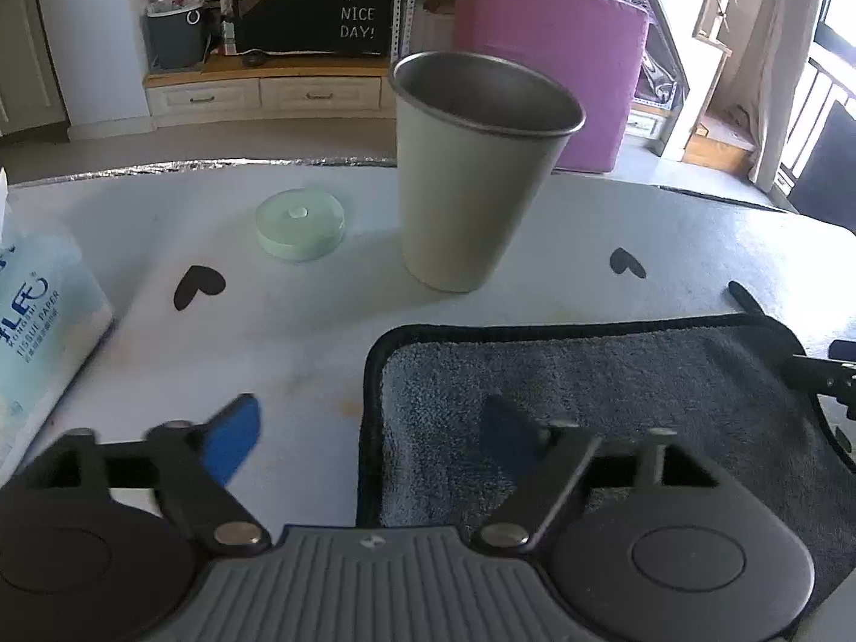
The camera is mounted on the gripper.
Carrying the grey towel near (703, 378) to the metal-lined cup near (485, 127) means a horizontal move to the left in the frame.
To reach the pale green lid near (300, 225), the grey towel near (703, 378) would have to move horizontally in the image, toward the left.
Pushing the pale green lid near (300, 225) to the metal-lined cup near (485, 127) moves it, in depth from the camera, closer
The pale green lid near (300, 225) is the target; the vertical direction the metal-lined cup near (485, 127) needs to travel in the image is down.
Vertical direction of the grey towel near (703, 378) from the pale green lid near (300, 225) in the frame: down
